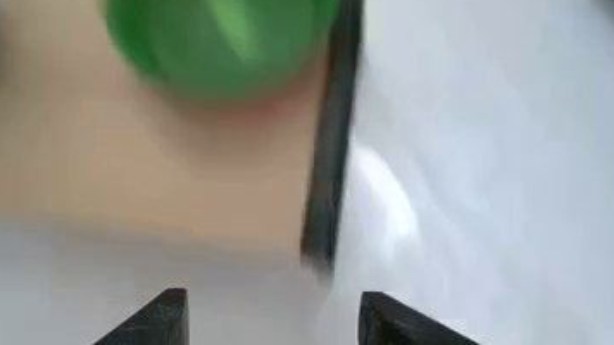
[request] Depth estimate for pixel (219, 135), please.
[reply] 328 millimetres
[request] How far back from the lens is pixel (304, 118)?
[reply] 328 millimetres
[request] Pixel (371, 14) is how far from the camera?
[reply] 503 millimetres
[request] How far are pixel (371, 14) and pixel (219, 135) from each other?
[reply] 233 millimetres
